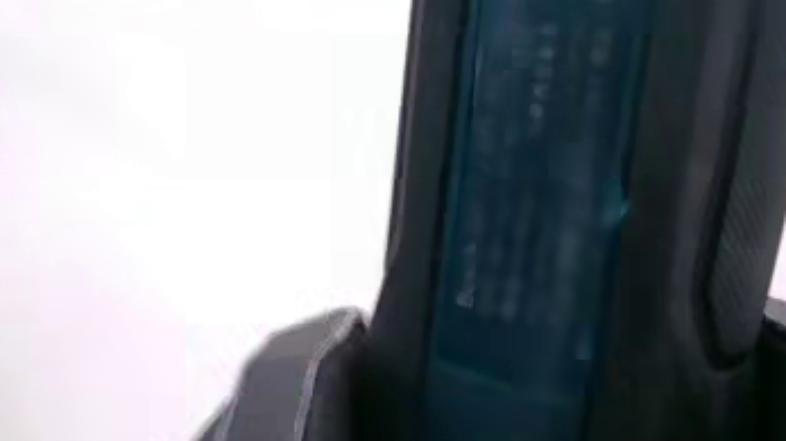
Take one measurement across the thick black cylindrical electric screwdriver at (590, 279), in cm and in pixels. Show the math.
Physical size ~ 3.2 cm
Edges: (388, 255), (763, 301)
Size in the image = sqrt((763 - 388)**2 + (301 - 255)**2) = 378 px
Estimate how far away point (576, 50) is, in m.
0.066
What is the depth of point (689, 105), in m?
0.067
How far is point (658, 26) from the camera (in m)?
0.065
